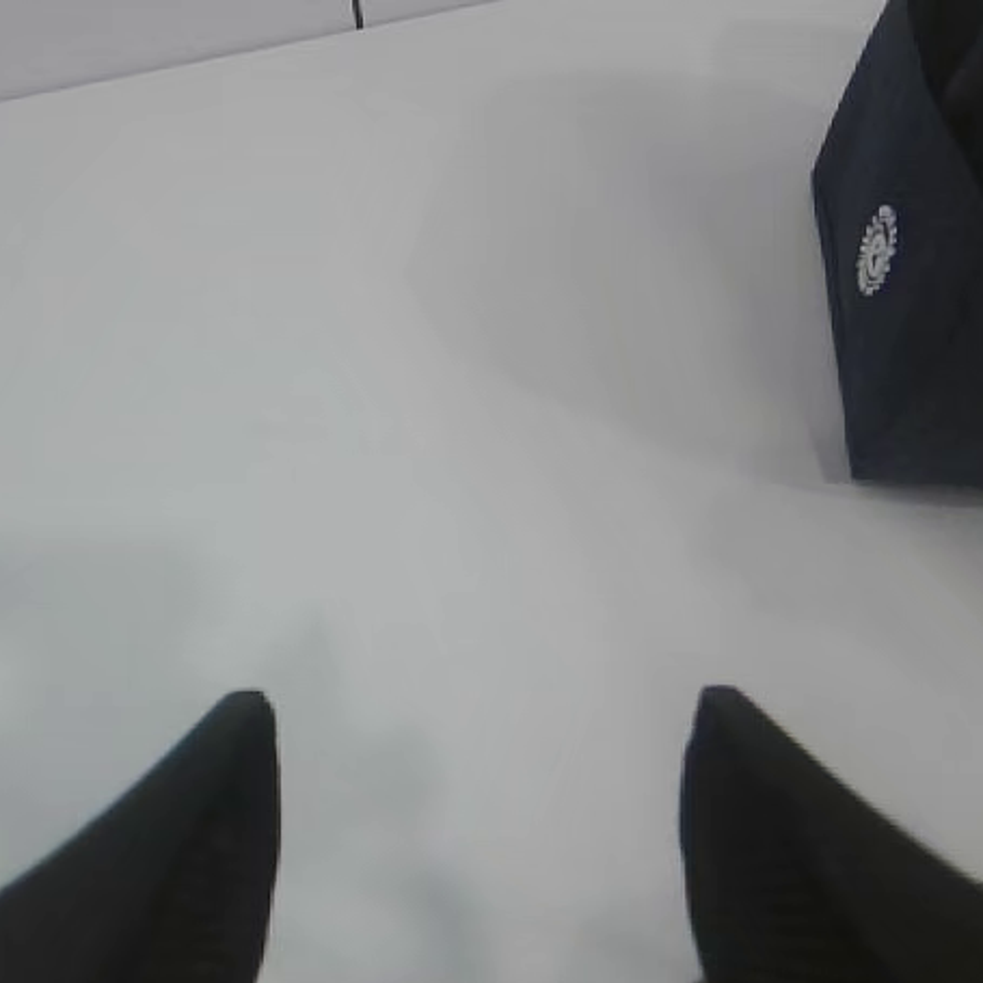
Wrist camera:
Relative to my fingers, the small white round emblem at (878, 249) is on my right.
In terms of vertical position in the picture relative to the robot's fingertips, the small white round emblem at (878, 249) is further up.
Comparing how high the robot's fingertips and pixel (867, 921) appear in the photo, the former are higher.
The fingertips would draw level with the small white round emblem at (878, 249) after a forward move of 33.7 centimeters.
